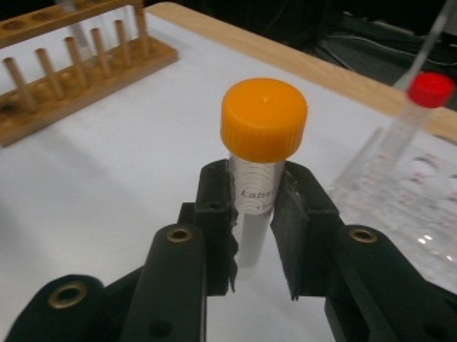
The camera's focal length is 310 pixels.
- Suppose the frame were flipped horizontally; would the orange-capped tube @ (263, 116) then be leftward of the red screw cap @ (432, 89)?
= no
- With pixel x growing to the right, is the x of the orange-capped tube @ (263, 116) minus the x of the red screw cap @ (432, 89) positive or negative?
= negative
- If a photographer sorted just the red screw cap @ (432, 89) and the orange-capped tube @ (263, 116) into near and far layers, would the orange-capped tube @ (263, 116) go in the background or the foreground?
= the foreground
